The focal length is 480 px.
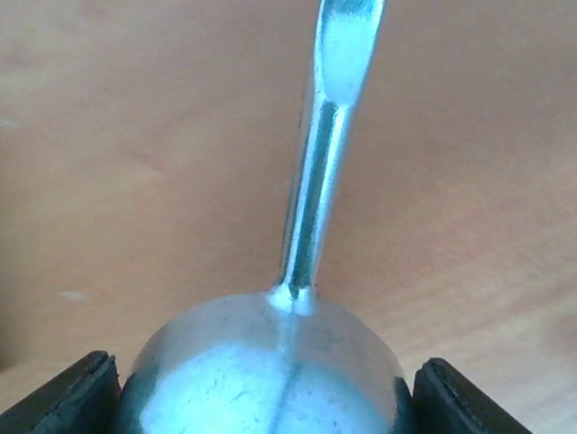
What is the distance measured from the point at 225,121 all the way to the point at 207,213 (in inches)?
1.49

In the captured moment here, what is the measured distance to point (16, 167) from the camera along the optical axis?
0.681 feet

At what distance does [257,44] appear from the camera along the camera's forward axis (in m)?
0.187

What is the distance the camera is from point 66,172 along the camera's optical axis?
0.203m

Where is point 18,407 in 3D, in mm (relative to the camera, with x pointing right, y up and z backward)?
(-39, -28, -67)

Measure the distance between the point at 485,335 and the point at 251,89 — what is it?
0.416 feet

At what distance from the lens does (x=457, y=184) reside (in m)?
0.175

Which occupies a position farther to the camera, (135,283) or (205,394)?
(135,283)

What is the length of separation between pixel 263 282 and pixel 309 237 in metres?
0.110

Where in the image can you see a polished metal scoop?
(329, 168)

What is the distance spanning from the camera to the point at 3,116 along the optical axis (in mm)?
208

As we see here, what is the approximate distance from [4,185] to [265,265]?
126mm

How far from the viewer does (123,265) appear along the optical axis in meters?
0.199

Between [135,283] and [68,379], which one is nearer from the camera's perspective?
[68,379]

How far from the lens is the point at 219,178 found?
0.191 metres

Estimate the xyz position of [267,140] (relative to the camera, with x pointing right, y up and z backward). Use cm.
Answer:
(-0.9, 3.0, -18.7)

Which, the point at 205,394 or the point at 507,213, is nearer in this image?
the point at 205,394

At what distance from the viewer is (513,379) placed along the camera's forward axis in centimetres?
17.3
